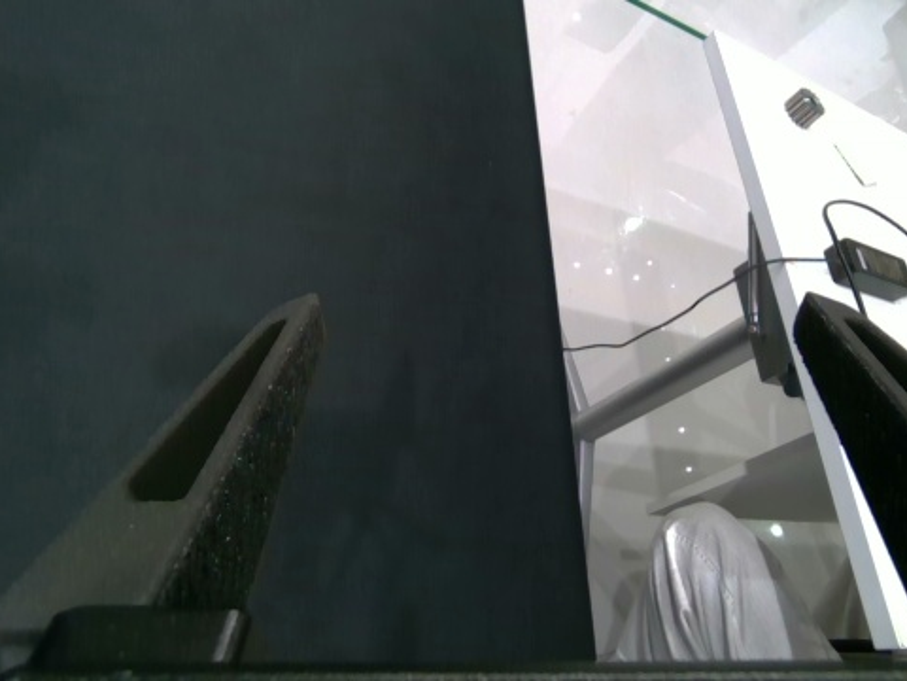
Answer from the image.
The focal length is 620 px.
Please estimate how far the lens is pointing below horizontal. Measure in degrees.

56

